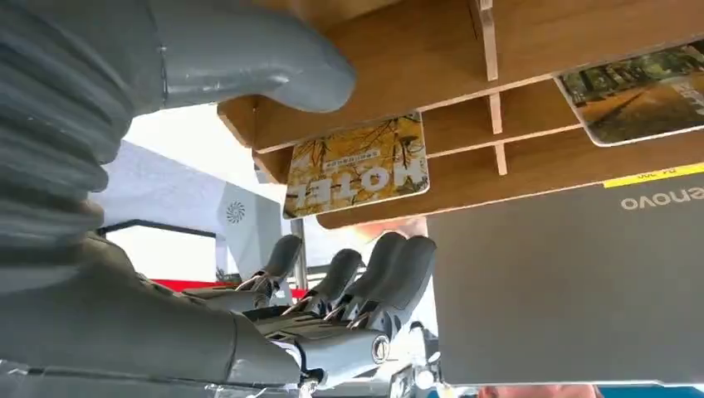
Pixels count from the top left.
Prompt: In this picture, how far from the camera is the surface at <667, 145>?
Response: Approximately 5.8 inches

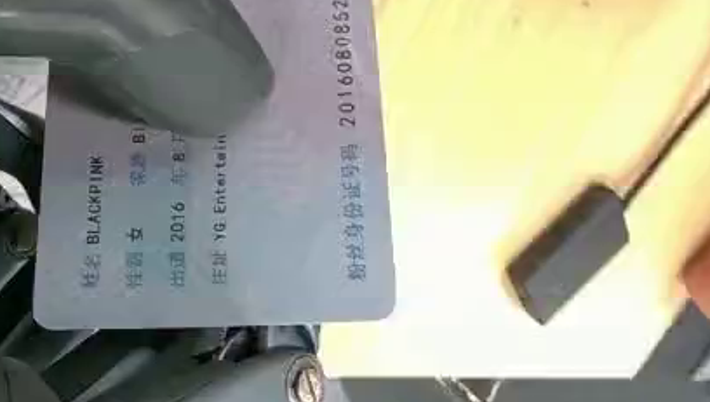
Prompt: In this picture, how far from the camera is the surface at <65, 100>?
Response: Approximately 4.8 inches

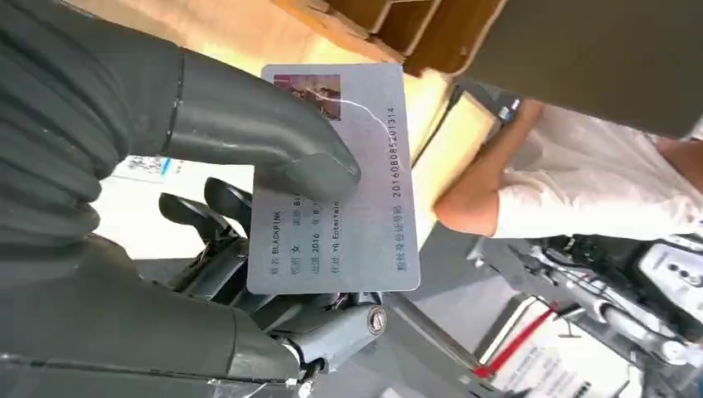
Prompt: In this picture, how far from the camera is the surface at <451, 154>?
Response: Approximately 22.6 inches

